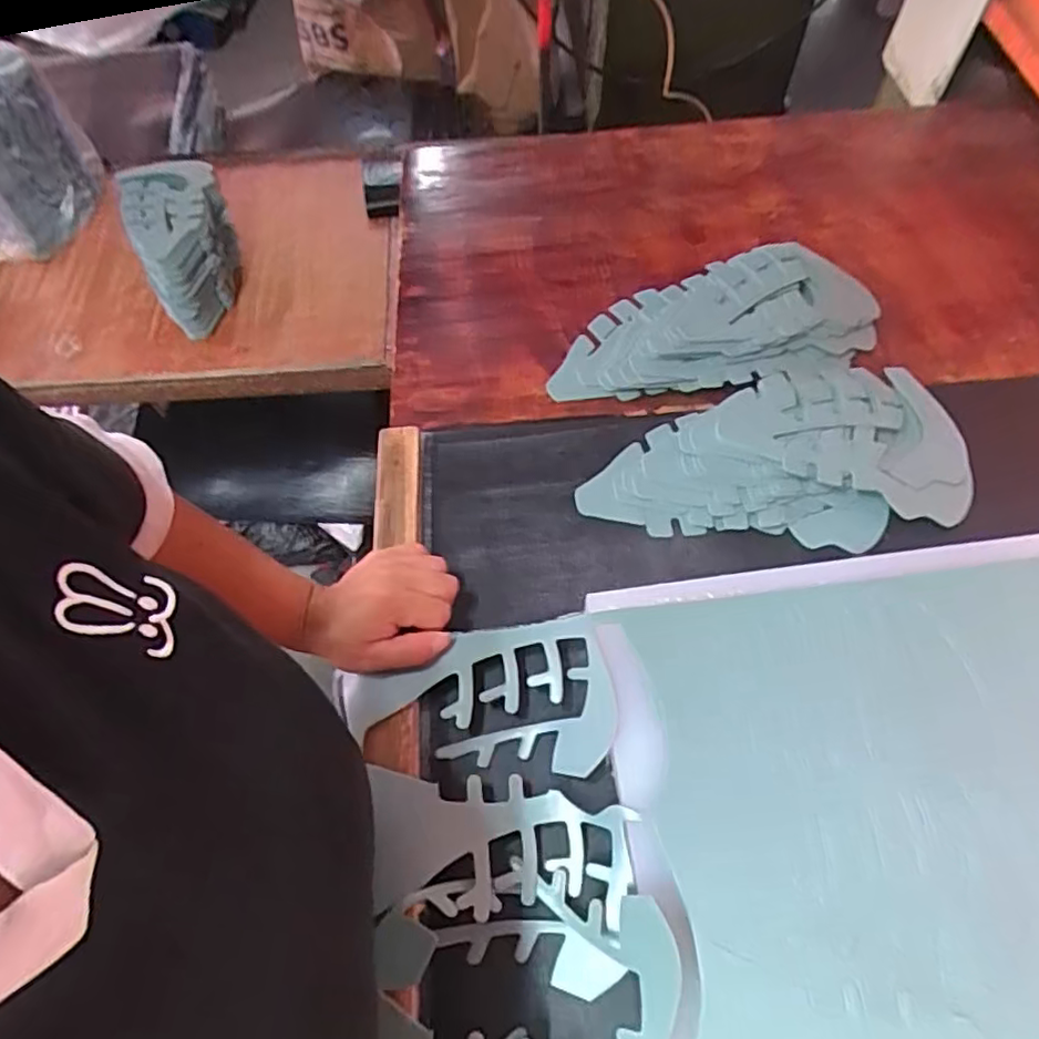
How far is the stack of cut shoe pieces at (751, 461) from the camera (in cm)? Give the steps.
Endpoints: (575, 491), (974, 491)
Real span ≈ 31.4 cm
Span in the image = 974 − 575 = 399 px
Focal length ≈ 690 px
Depth = focal length × real span / span in the image = 690 × 31.4 / 399 = 54.3 cm
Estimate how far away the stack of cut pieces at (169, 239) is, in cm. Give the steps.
Endpoints: (152, 163), (209, 336)
Real span ≈ 24.4 cm
Span in the image = √((209 − 152)² + (336 − 163)²) = 182 px
Depth = focal length × real span / span in the image = 690 × 24.4 / 182 = 92.5 cm
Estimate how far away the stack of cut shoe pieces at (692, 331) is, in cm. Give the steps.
Endpoints: (549, 379), (879, 308)
Real span ≈ 30.4 cm
Span in the image = √((879 − 549)² + (379 − 308)²) = 338 px
Depth = focal length × real span / span in the image = 690 × 30.4 / 338 = 62.1 cm
